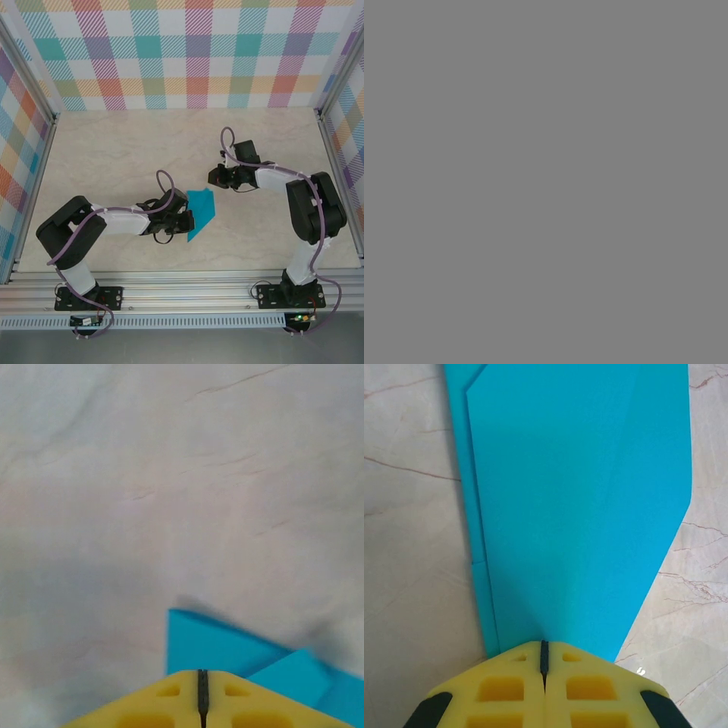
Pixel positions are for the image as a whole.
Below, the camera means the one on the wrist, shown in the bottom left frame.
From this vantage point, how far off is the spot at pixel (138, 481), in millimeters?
201 millimeters, roughly.
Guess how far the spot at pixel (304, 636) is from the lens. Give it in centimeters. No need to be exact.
The camera is 13 centimeters from the spot at pixel (304, 636).
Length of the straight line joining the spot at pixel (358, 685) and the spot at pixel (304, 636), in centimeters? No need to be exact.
That's roughly 2 centimeters.
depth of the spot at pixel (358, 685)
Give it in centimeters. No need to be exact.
Maybe 12 centimeters.
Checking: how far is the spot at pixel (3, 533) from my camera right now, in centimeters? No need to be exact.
Depth: 36 centimeters.
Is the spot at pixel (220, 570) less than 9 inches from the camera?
Yes
